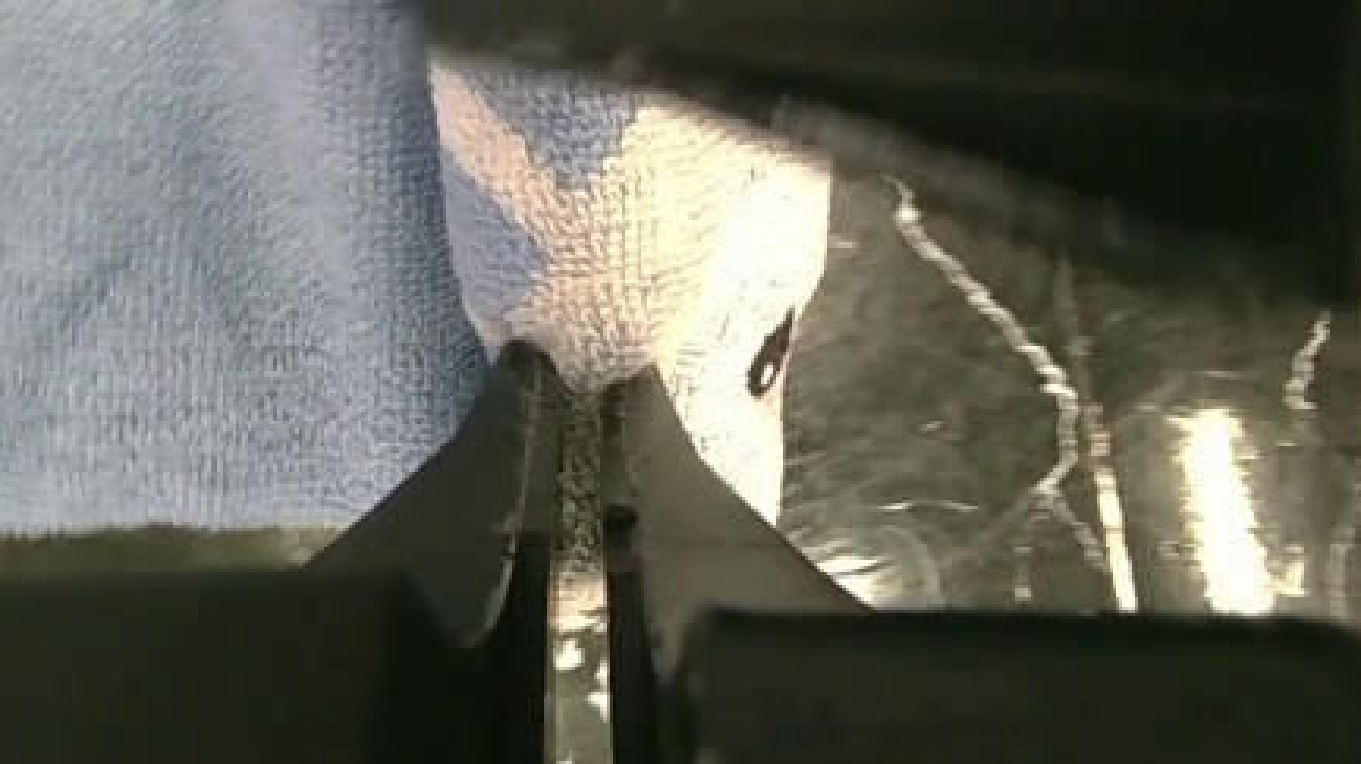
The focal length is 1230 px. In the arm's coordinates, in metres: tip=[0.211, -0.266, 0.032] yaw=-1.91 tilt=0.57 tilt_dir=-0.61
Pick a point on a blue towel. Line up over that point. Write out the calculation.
Blue towel: at (23, 205)
Spot straight below the gripper: (560, 311)
Gap right in the image ≈ -0.069 m
Gap up in the image ≈ 0.019 m
Image right, in the arm's axes = (cos(yaw), sin(yaw)) = (cos(-1.91), sin(-1.91)) = (-0.333, -0.943)
Image up, in the arm's axes = (-sin(yaw), cos(yaw)) = (0.943, -0.333)
Move = gap right * image right + gap up * image up = -0.069 * (-0.333, -0.943) + 0.019 * (0.943, -0.333) = (0.041, 0.059) m
Goal = tip + move = (0.211, -0.266) + (0.041, 0.059) = (0.252, -0.207) m
Length of the move = sqrt(0.041^2 + 0.059^2) = 0.072 m
Lined up before moving (within 0.02 m)? 0.072 >= 0.02, so no
